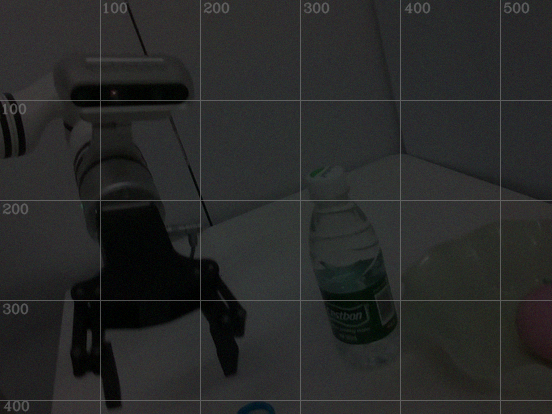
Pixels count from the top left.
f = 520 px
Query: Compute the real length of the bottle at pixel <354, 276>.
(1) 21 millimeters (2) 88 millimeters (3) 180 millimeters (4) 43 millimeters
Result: (3)
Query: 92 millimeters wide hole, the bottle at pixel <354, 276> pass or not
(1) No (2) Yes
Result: (2)
